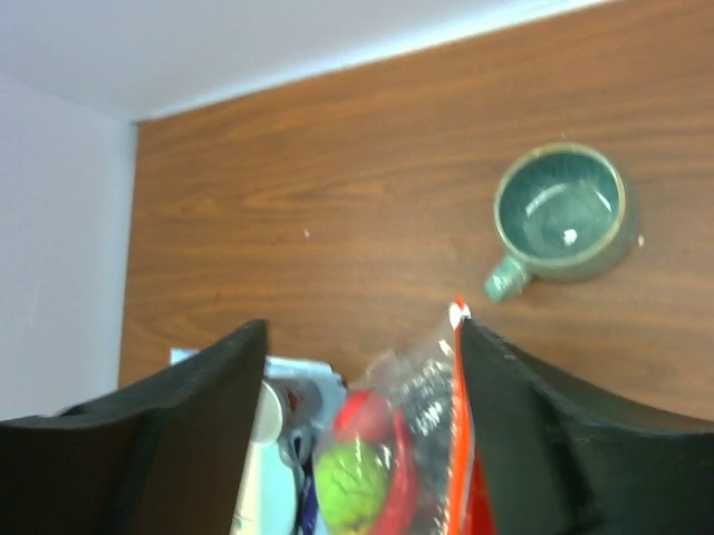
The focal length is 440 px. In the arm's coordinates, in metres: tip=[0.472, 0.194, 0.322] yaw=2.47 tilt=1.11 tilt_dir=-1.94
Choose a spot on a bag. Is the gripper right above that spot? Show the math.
Bag: at (357, 446)
Where the gripper would land: (532, 334)
Gap right in the image ≈ -0.132 m
Gap up in the image ≈ -0.096 m
Image right, in the arm's axes = (cos(yaw), sin(yaw)) = (cos(2.47), sin(2.47)) = (-0.783, 0.622)
Image up, in the arm's axes = (-sin(yaw), cos(yaw)) = (-0.622, -0.783)
Move = gap right * image right + gap up * image up = -0.132 * (-0.783, 0.622) + (-0.096) * (-0.622, -0.783) = (0.163, -0.007) m
Goal = tip + move = (0.472, 0.194) + (0.163, -0.007) = (0.635, 0.187) m
Distance to move = sqrt(0.163^2 + (-0.007)^2) = 0.163 m
Lined up (within 0.02 m)? 0.163 >= 0.02, so no
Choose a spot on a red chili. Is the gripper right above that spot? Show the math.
Red chili: at (398, 489)
Where the gripper would land: (532, 334)
Gap right in the image ≈ -0.094 m
Gap up in the image ≈ -0.127 m
Image right, in the arm's axes = (cos(yaw), sin(yaw)) = (cos(2.47), sin(2.47)) = (-0.783, 0.622)
Image up, in the arm's axes = (-sin(yaw), cos(yaw)) = (-0.622, -0.783)
Move = gap right * image right + gap up * image up = -0.094 * (-0.783, 0.622) + (-0.127) * (-0.622, -0.783) = (0.153, 0.041) m
Goal = tip + move = (0.472, 0.194) + (0.153, 0.041) = (0.625, 0.235) m
Distance to move = sqrt(0.153^2 + 0.041^2) = 0.158 m
Lined up (within 0.02 m)? 0.158 >= 0.02, so no
